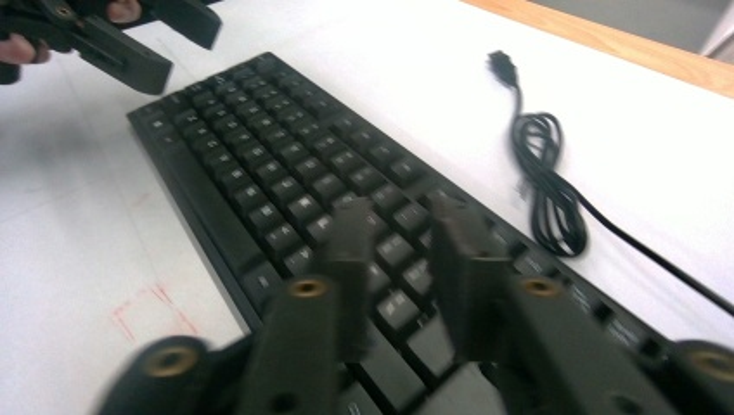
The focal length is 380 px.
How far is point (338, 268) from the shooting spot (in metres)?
0.078

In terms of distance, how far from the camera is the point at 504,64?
0.311 meters

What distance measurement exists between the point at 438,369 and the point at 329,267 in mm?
89

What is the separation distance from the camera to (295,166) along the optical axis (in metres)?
0.225

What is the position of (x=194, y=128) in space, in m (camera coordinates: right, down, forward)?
(-0.117, -0.053, 0.257)

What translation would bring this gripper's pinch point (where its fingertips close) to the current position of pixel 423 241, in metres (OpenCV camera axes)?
(0.018, 0.010, 0.068)

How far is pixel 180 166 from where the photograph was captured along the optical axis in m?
0.234

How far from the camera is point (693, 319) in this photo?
171 mm

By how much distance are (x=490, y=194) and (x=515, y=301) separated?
0.554 ft

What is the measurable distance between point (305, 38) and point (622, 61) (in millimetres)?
290

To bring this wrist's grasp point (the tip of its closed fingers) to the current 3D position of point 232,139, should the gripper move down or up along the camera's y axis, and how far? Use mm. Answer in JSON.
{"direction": "up", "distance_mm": 51}

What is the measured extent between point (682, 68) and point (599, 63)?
0.235 feet

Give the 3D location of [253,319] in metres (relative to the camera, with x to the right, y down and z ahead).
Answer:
(-0.050, 0.050, 0.167)

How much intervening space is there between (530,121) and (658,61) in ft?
0.578

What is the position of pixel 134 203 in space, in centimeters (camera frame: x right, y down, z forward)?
(-14.9, -0.2, 24.0)

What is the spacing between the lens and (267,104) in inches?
10.55

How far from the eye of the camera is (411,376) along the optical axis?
0.142 m

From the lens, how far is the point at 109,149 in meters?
0.278

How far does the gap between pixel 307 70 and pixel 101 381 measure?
0.271 metres

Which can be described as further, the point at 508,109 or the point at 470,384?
the point at 508,109

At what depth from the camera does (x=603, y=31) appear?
368 millimetres

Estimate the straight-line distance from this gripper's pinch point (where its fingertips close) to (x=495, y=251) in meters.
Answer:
0.038

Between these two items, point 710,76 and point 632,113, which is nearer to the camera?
point 632,113

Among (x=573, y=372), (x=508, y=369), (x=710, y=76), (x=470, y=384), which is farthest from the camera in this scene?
(x=710, y=76)

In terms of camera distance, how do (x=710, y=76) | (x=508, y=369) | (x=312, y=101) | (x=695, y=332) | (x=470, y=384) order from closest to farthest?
(x=508, y=369) → (x=470, y=384) → (x=695, y=332) → (x=312, y=101) → (x=710, y=76)

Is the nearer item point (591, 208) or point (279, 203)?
point (591, 208)

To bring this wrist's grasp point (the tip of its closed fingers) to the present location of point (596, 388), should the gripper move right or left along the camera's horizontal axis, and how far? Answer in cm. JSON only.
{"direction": "right", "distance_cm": 2.1}
